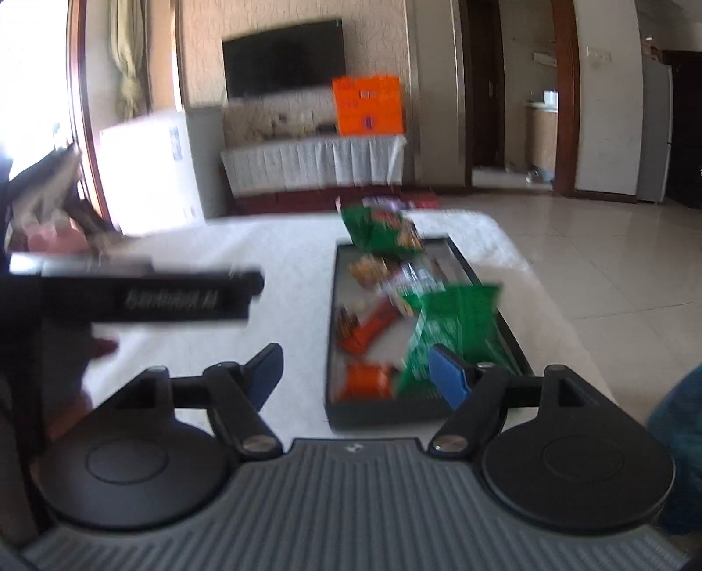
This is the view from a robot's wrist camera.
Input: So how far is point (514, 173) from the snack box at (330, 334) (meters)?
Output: 3.5
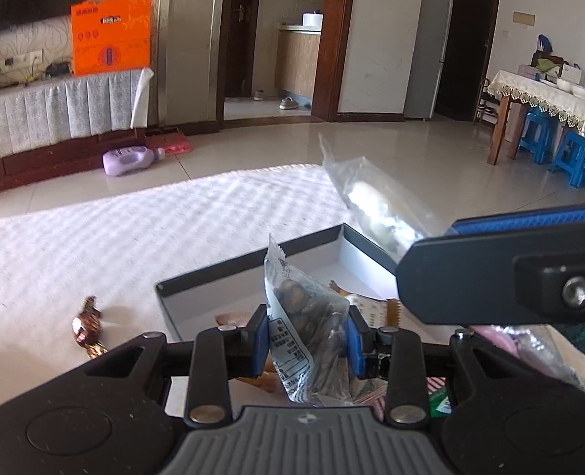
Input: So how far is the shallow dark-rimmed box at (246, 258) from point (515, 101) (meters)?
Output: 2.7
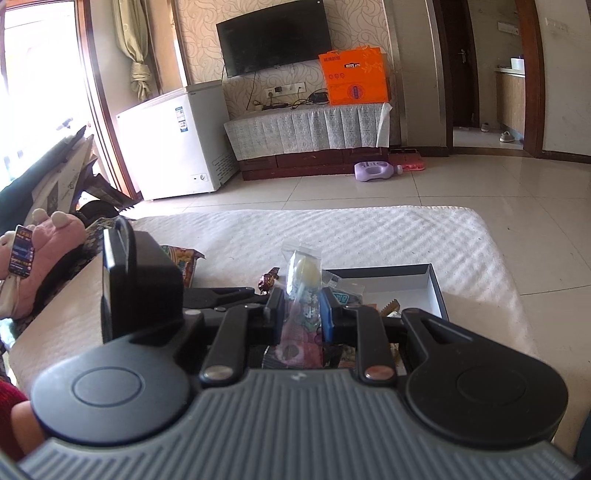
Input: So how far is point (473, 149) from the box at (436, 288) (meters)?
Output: 2.4
